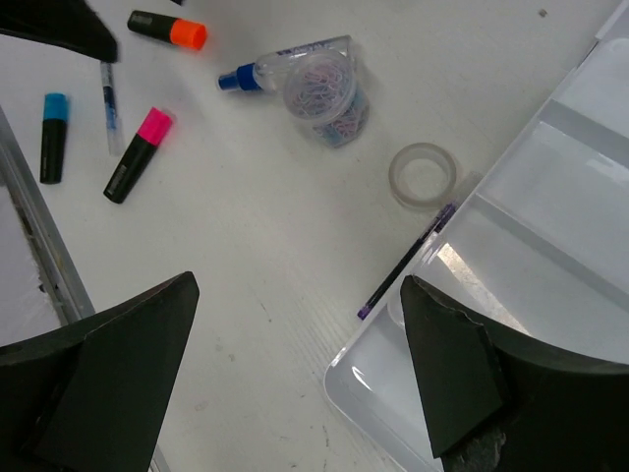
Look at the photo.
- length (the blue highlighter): 4.1 inches
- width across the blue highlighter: 1.0 inches
